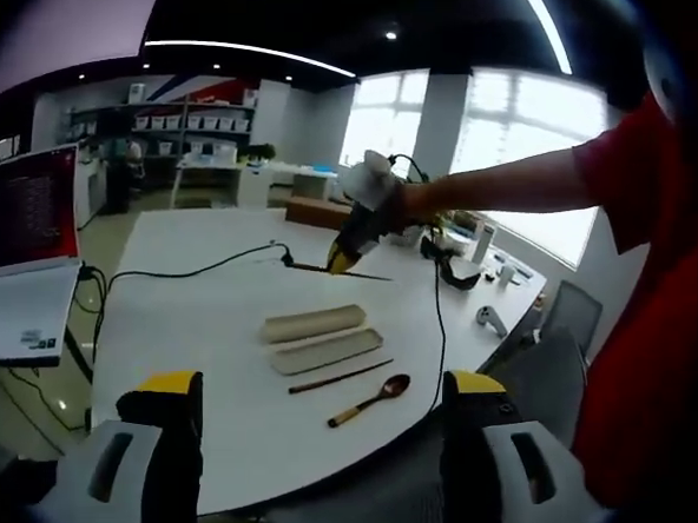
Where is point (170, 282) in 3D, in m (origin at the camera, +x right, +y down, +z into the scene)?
(-0.447, 0.053, 0.509)

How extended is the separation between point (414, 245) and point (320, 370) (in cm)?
91.1

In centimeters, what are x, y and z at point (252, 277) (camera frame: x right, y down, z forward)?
(-25.8, 4.3, 63.6)

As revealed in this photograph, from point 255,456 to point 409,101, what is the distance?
4133 mm

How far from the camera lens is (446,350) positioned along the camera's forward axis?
0.551 m

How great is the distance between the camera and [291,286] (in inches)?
25.51

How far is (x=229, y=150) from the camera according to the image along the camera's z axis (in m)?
2.905

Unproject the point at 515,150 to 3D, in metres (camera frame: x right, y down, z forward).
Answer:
(1.796, -1.169, 2.017)

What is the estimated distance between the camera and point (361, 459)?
0.274 meters

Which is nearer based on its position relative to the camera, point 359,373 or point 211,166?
point 359,373

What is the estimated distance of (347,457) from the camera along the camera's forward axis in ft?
0.895

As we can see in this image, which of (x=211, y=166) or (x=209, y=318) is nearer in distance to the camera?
(x=209, y=318)

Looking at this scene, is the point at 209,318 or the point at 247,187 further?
the point at 247,187

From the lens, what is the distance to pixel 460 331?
2.096 ft

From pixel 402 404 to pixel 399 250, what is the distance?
0.824 m

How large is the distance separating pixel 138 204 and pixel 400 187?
4.407 metres

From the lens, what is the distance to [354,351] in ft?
1.591

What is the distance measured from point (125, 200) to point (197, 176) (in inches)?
66.14

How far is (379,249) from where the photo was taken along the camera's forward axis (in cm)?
108.7

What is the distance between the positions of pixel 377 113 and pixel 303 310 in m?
4.176

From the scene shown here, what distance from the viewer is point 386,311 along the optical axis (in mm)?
648

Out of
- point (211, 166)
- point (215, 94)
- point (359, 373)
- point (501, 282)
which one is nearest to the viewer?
point (359, 373)

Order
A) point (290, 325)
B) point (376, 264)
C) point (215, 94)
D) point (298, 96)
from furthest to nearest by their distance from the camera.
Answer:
1. point (298, 96)
2. point (215, 94)
3. point (376, 264)
4. point (290, 325)
